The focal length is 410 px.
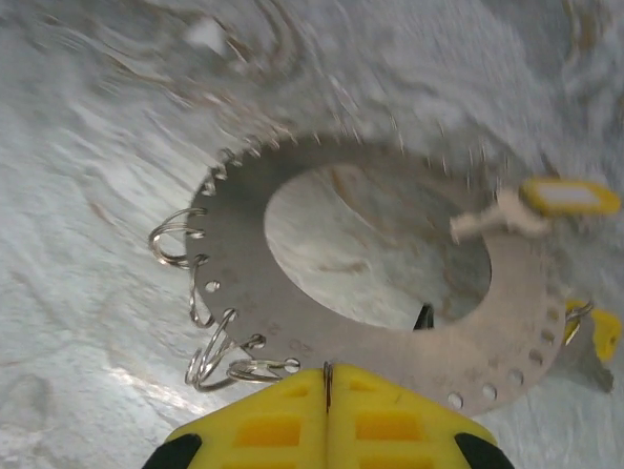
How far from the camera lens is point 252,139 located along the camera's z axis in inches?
8.57

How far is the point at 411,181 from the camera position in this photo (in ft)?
0.674

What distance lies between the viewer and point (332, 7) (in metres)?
0.220

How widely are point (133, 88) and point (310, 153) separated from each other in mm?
107

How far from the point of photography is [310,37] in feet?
0.721

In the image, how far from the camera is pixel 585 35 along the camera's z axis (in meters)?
0.202

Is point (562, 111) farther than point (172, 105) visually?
No

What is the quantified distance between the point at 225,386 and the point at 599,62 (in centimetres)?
24.8

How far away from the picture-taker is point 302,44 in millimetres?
220

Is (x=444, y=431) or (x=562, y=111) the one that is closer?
(x=444, y=431)

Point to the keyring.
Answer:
(238, 265)

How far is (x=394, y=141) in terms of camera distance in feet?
0.684

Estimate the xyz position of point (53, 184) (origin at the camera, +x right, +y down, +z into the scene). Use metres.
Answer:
(-0.143, -0.028, 0.229)

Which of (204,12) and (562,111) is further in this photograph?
(204,12)

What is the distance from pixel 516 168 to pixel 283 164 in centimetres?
11.7

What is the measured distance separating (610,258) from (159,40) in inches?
10.27

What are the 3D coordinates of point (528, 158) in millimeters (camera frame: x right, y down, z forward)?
(108, -38, 199)

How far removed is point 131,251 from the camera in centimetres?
22.0
